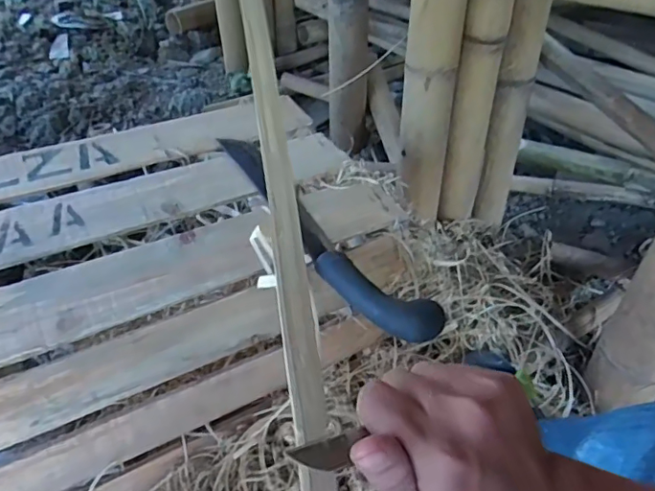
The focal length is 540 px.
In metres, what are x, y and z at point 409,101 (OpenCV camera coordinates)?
(0.134, -0.235, 0.874)

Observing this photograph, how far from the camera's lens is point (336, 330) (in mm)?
678

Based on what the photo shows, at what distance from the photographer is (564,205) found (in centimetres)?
123.6

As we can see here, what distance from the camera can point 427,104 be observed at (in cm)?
86.1

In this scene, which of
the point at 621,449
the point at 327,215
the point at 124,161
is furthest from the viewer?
the point at 124,161

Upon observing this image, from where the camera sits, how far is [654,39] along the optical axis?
139.2cm

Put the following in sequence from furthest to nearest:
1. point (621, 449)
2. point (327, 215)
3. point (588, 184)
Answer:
1. point (588, 184)
2. point (327, 215)
3. point (621, 449)

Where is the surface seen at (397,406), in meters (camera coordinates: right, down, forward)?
(0.032, 0.073, 0.244)

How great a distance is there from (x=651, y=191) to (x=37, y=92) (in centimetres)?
152.8

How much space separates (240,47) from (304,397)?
4.958 feet

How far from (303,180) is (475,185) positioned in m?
0.474

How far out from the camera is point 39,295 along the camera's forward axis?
521 mm

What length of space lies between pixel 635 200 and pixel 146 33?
149.8 centimetres

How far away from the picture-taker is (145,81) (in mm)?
1585

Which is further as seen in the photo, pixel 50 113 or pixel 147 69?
pixel 147 69

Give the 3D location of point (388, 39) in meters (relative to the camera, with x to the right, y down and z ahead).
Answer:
(0.157, -0.532, 1.387)

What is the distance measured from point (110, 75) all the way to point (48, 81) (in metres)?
0.169

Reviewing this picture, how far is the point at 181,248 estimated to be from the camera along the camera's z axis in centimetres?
57.2

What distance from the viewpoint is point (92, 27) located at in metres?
1.784

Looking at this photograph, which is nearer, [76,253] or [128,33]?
[76,253]

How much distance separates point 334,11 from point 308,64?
0.492 meters

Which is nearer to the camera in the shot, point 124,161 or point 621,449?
point 621,449

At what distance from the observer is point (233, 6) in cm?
150.5
